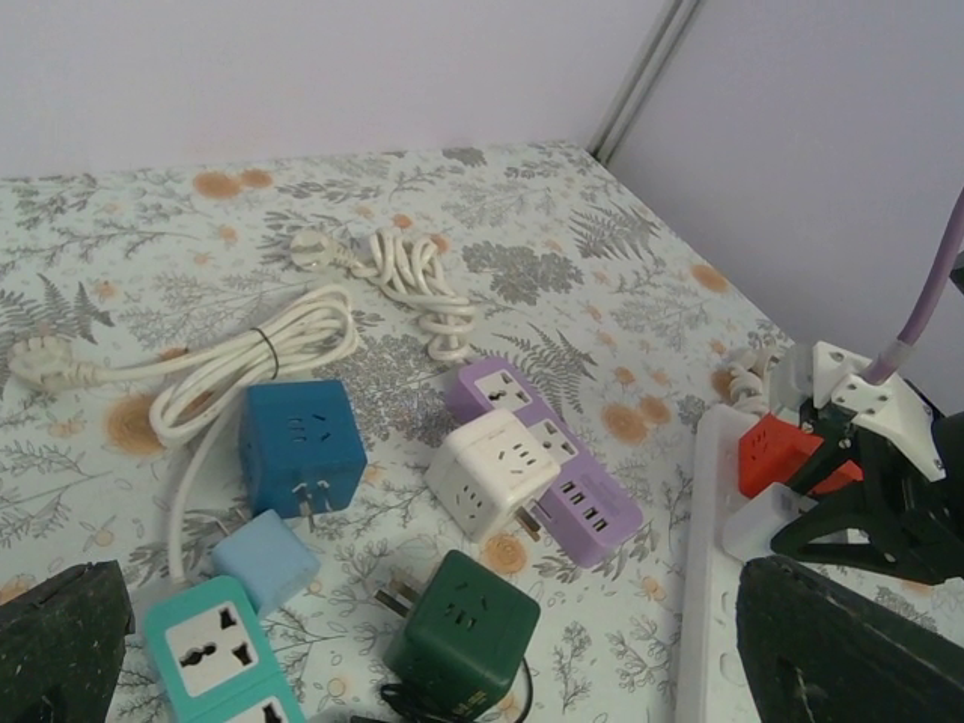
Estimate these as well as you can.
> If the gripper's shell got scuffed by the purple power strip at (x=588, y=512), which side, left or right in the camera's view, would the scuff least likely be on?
left
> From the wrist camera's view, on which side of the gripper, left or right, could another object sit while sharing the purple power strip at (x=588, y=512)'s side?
right
